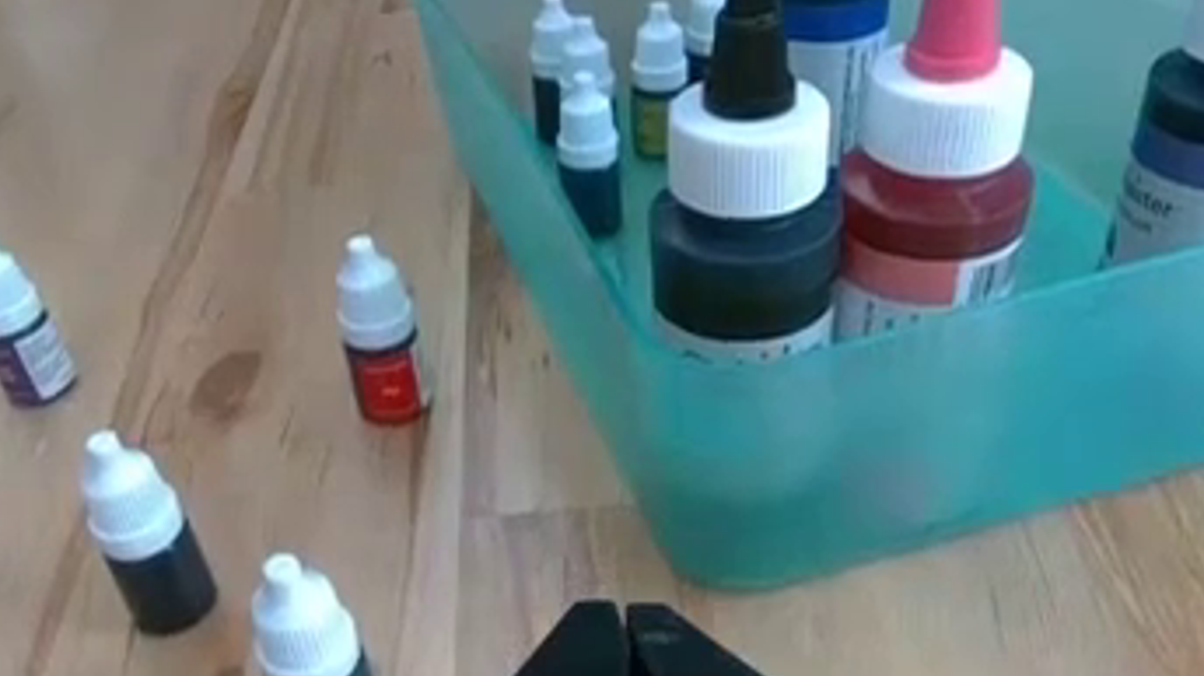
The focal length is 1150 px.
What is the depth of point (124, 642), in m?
0.25
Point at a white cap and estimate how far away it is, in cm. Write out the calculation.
Pixel: (306, 625)
Opposite edges: (253, 626), (355, 626)
Size in the image = 355 − 253 = 102 px
True size ≈ 1.8 cm
Distance = focal length × true size / size in the image = 1150 × 1.8 / 102 = 20.3 cm
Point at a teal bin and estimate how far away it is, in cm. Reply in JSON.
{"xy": [810, 464], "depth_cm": 20.8}
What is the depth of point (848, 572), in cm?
24.0
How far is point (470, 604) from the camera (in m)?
0.24
